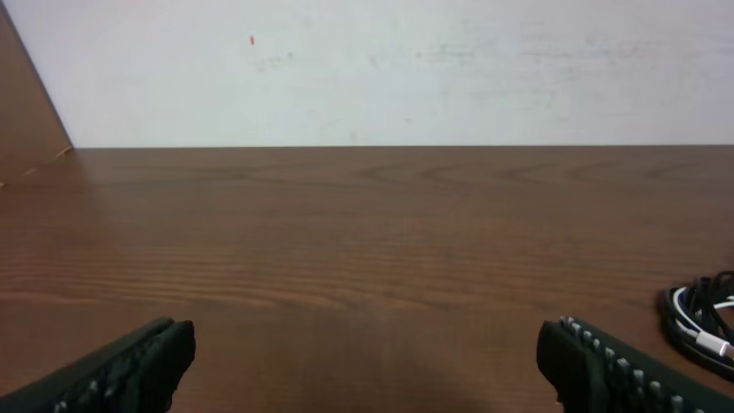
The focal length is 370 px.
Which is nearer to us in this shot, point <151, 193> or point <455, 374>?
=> Point <455, 374>
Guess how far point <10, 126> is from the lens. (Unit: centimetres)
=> 55.6 cm
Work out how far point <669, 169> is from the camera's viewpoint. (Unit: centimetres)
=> 51.8 cm
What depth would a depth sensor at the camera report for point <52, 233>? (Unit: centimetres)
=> 42.9 cm
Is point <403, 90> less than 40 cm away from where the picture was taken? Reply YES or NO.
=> NO
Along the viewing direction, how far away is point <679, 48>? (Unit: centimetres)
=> 51.9 cm
